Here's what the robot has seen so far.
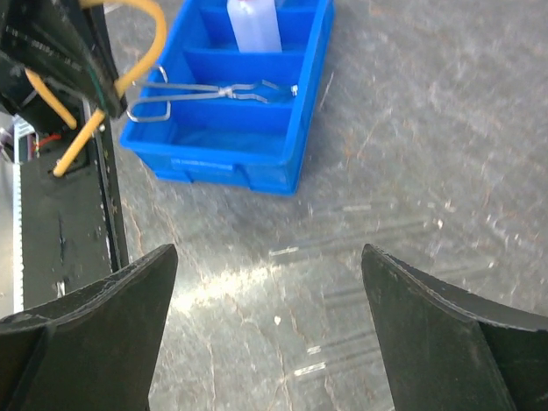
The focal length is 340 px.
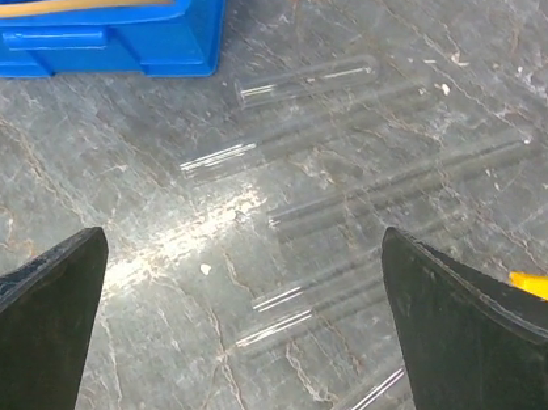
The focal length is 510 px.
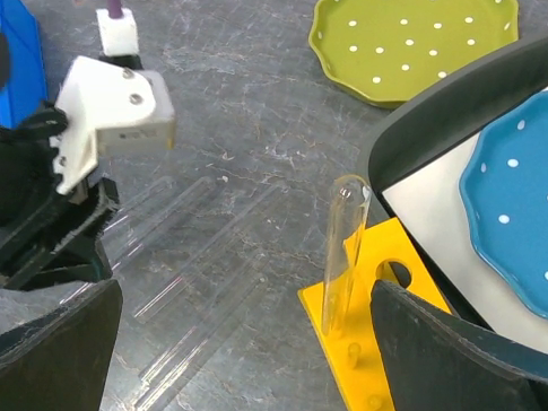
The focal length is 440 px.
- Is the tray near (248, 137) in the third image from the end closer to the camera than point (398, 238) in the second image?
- no
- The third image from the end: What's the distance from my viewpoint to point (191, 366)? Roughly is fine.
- 350 mm
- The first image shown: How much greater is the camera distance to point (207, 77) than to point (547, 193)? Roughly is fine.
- 128 mm
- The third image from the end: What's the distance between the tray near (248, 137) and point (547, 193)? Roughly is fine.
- 349 mm
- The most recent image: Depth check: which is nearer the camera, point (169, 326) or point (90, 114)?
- point (90, 114)
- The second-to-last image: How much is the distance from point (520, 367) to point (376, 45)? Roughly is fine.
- 323 mm
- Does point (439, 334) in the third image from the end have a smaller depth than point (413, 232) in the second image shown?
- yes
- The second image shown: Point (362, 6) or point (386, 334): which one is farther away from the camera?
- point (362, 6)
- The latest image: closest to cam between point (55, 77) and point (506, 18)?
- point (506, 18)
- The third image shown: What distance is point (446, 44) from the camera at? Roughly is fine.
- 449 mm
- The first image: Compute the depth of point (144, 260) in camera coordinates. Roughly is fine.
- 124 mm
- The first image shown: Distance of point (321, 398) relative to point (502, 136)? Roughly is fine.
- 357 mm
